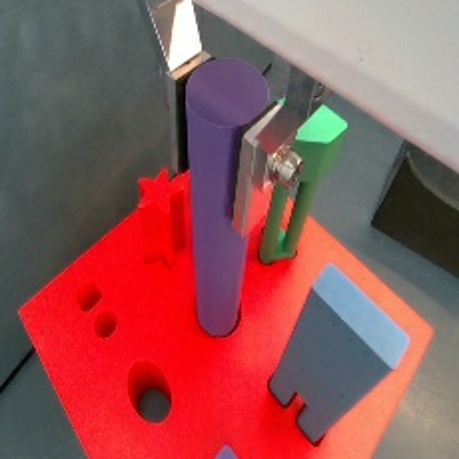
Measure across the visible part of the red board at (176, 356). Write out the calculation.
Real span ≈ 28.0 cm
Edge pixels: (40, 356), (422, 356)
Span in pixels = 422 - 40 = 382 px
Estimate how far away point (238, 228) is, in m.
0.136
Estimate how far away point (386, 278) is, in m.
0.316
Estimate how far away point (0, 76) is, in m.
0.266
